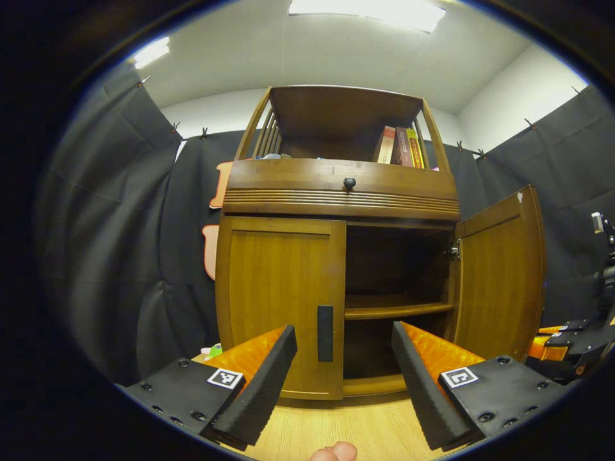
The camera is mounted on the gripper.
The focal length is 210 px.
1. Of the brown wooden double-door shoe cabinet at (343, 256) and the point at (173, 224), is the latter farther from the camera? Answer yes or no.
Yes.
